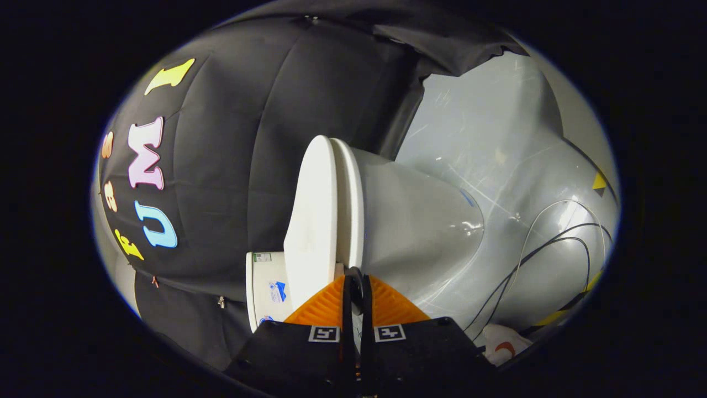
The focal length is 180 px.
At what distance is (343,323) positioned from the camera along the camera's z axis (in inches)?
2.94

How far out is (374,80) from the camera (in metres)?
0.654

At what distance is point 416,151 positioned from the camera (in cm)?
86.1

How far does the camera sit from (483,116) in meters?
0.506

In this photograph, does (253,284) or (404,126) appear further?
(404,126)

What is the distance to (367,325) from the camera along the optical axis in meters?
0.072

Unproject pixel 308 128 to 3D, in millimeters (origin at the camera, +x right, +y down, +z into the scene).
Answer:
(-208, -346, 660)

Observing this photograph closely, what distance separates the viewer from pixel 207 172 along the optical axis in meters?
0.526

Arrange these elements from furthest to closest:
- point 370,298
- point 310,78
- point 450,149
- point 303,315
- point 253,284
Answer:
point 450,149, point 310,78, point 253,284, point 370,298, point 303,315

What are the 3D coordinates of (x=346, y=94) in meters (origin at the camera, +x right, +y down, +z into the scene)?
(-0.053, -0.537, 0.642)

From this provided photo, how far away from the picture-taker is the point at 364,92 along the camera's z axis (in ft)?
2.206

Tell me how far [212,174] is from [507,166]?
110.5 cm

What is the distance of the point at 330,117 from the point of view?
2.220 ft

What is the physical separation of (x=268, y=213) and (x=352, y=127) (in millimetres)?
605

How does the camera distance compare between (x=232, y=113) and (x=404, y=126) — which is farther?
(x=404, y=126)

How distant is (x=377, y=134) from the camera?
840 mm

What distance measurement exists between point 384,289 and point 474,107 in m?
0.849

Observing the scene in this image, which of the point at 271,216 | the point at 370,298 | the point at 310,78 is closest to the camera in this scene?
the point at 370,298

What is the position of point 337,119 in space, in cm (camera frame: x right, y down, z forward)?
(-9.1, -41.2, 69.7)

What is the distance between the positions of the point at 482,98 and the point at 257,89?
92.3cm

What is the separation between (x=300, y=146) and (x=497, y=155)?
2.529ft

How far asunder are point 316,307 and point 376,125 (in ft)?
2.903

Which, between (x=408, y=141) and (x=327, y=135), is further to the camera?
(x=408, y=141)
